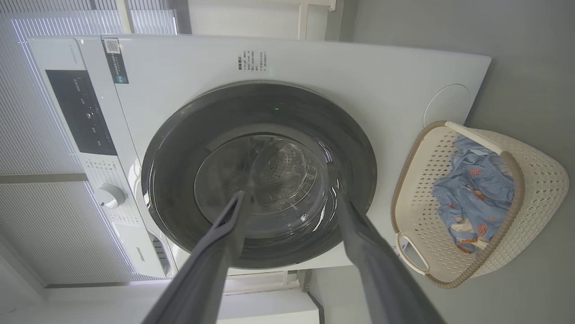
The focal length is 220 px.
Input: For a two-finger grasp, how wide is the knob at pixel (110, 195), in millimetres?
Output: About 54 mm across.
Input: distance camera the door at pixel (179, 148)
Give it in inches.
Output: 14.9 in, roughly.
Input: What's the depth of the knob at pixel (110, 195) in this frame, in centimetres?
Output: Around 43.4 cm.
